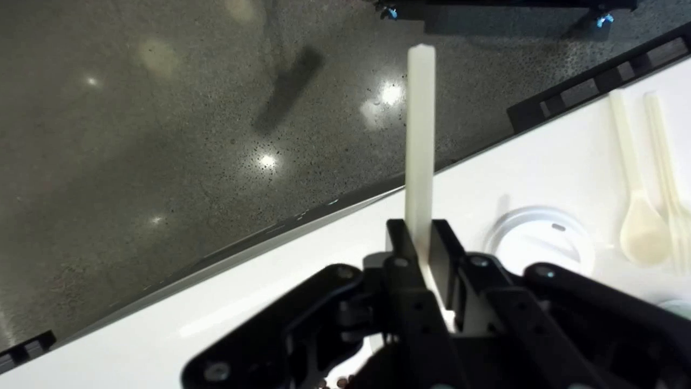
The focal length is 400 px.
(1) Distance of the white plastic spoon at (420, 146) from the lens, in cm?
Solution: 15.5 cm
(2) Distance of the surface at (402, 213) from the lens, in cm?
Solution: 36.7 cm
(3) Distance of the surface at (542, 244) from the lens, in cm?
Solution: 32.9 cm
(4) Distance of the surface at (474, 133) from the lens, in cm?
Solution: 115.3 cm
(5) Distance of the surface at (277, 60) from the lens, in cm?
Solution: 125.4 cm
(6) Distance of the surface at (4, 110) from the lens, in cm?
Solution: 148.6 cm
